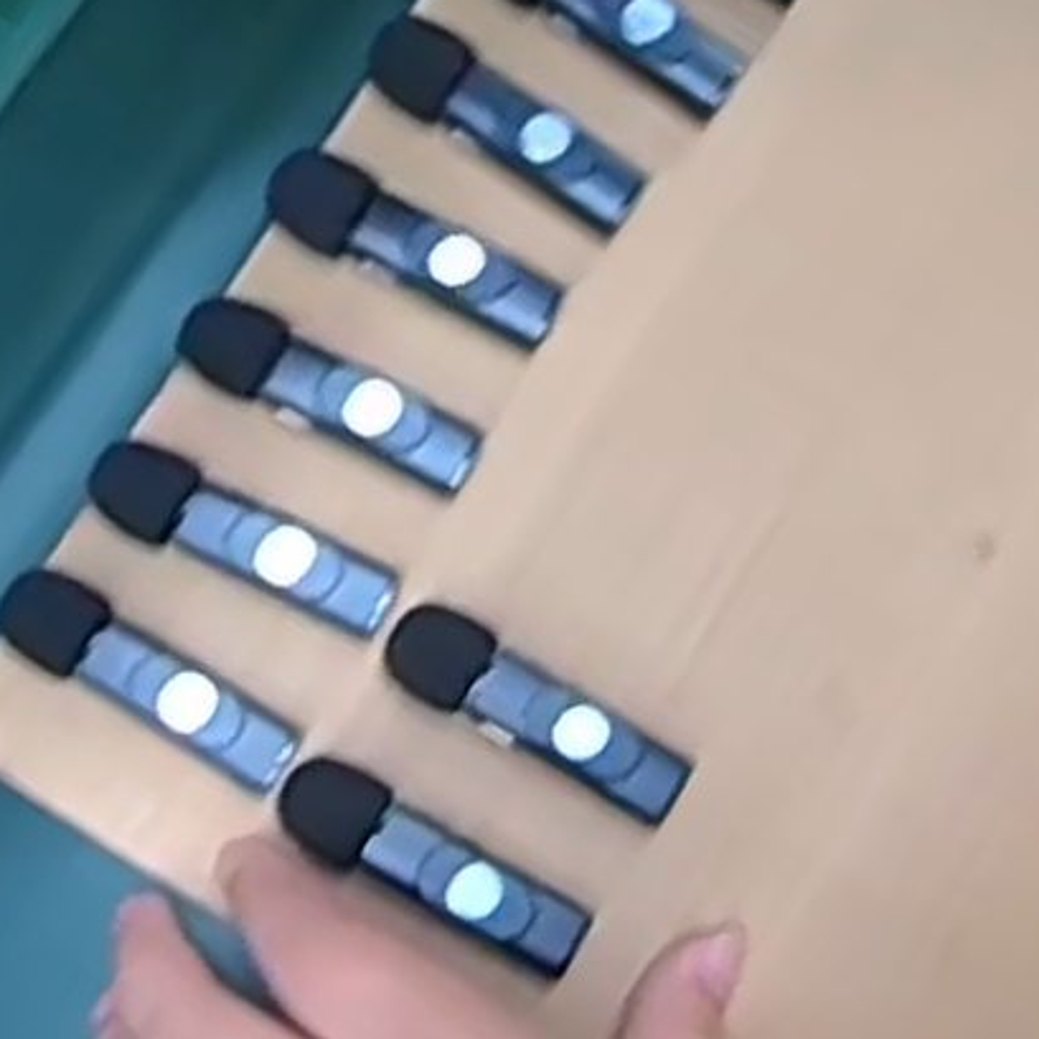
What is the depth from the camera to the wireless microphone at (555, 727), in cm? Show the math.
Edges: (390, 631), (682, 790)
Physical size across the view: about 6.6 cm
Size in the image = sqrt((682 - 390)^2 + (790 - 631)^2) = 332 px
Focal length: about 1870 px
Distance from the camera = focal length * physical size / size in the image = 1870 * 6.6 / 332 = 37.2 cm
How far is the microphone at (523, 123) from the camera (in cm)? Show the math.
Edges: (375, 39), (636, 201)
Physical size across the view: about 6.5 cm
Size in the image = sqrt((636 - 375)^2 + (201 - 39)^2) = 307 px
Distance from the camera = focal length * physical size / size in the image = 1870 * 6.5 / 307 = 39.6 cm
